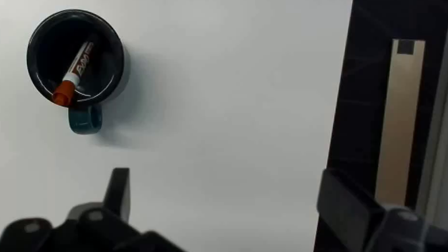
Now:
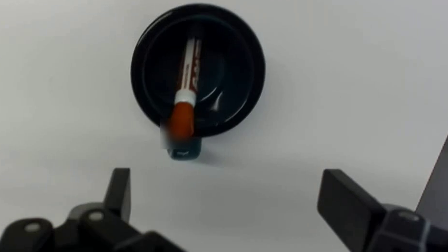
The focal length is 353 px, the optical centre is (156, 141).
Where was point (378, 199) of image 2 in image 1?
[286, 173]
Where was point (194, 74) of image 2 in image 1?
[80, 63]
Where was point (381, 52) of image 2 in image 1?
[256, 43]
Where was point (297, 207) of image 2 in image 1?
[211, 184]
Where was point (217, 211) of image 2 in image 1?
[140, 190]
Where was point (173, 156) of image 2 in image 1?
[73, 129]
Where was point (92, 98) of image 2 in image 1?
[29, 100]
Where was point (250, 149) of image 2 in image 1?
[160, 133]
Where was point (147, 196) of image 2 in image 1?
[80, 179]
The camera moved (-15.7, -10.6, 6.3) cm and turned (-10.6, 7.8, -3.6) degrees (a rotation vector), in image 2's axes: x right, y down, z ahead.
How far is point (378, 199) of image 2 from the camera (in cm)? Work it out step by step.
Same point in image 1: (286, 173)
Lens distortion: small
Corrected for the turn = (286, 173) rotated by (10.6, -7.8, 3.6) degrees = (233, 114)
Shift in x = 233 - 378 = -145 px
Pixels from centre = 233 - 156 = 77 px
Depth = (focal length × move right - pixels from centre × move ahead) / shift = (353 × (-15.7) - 77 × 6.3) / (-145) = (-5542.1 - 485.1) / (-145) = -6027.2 / (-145) = 41.6 cm
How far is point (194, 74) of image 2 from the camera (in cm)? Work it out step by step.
Same point in image 1: (80, 63)
Lens distortion: small
Corrected for the turn = (80, 63) rotated by (10.6, -7.8, 3.6) degrees = (29, -21)
Shift in x = 29 - 194 = -165 px
Pixels from centre = 29 - 156 = -127 px
Depth = (focal length × move right - pixels from centre × move ahead) / shift = (353 × (-15.7) - (-127) × 6.3) / (-165) = (-5542.1 - (-800.1)) / (-165) = -4742 / (-165) = 28.7 cm
